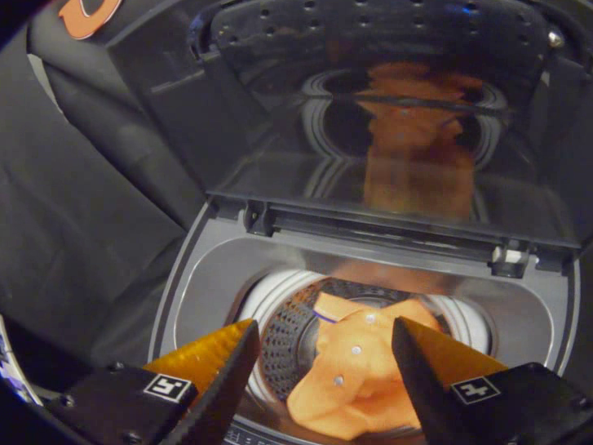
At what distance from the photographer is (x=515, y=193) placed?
0.399 ft

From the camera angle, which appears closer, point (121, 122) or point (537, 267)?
point (537, 267)

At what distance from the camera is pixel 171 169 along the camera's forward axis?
36.37 inches

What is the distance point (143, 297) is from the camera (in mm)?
1087

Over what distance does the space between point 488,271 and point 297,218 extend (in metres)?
0.17

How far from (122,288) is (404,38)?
4.351 feet

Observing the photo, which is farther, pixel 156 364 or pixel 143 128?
pixel 143 128

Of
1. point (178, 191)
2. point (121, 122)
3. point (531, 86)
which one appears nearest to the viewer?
point (531, 86)

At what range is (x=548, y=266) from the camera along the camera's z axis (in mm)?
137

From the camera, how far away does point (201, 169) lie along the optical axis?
0.713 feet

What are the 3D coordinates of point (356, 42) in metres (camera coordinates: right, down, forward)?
(0.022, -0.088, 0.084)

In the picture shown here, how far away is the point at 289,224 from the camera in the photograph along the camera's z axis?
0.22m

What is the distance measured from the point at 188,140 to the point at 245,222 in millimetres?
94

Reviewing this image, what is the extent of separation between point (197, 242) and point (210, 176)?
0.07 meters

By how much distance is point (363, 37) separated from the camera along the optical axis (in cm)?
8.0

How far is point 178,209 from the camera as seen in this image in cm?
107.5

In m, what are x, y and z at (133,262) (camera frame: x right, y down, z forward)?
(-0.740, 0.201, 0.996)
